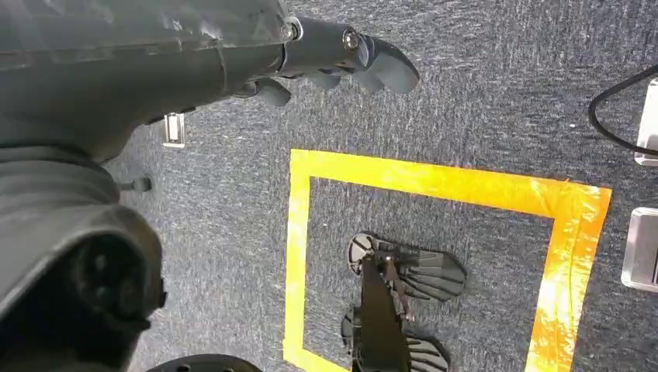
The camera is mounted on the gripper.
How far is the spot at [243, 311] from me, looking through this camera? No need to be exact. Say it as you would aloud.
thirty-nine inches
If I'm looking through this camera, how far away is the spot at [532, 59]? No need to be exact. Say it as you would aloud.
twenty inches
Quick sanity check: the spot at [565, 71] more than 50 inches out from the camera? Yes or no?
no
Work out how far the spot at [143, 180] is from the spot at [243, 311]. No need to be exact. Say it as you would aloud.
twenty-three inches
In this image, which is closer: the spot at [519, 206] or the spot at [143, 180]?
the spot at [519, 206]
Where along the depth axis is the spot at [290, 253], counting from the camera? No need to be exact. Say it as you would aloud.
thirty-three inches
